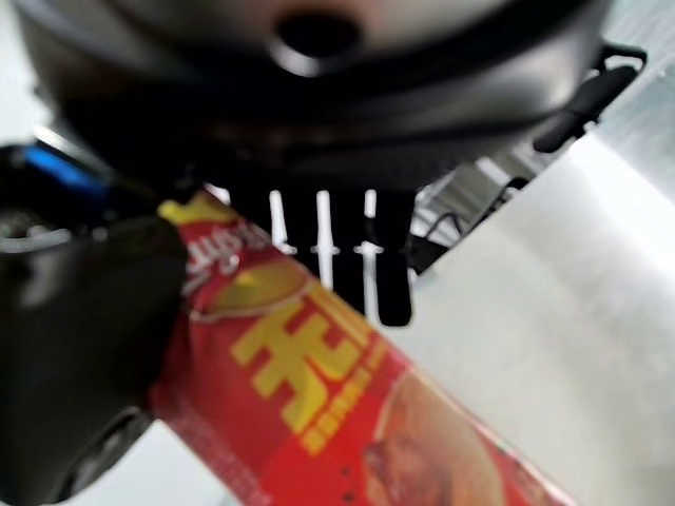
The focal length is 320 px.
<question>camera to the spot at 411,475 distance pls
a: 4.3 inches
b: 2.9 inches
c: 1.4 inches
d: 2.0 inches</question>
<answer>b: 2.9 inches</answer>
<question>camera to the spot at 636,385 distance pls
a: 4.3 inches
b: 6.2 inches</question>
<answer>b: 6.2 inches</answer>
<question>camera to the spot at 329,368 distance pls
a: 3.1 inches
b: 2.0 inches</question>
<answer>a: 3.1 inches</answer>
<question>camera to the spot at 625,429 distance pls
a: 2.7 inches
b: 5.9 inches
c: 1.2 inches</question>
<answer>b: 5.9 inches</answer>
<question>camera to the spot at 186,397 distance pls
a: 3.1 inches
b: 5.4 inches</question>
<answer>a: 3.1 inches</answer>
